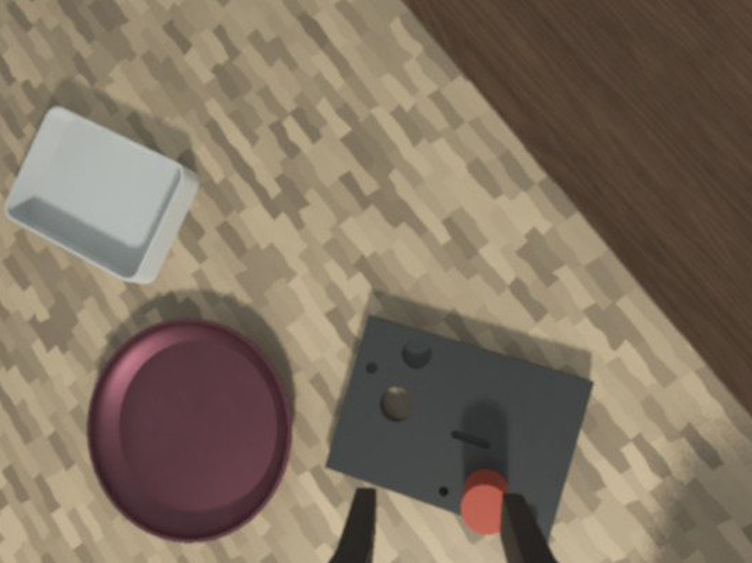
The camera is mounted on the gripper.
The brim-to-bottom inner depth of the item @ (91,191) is 2 cm.
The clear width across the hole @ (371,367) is 1 cm.
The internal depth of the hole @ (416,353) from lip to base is 1 cm.
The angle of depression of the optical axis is 77 deg.
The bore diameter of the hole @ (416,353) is 2 cm.
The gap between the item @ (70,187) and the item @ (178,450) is 4 cm.
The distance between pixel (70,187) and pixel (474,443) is 42 cm.
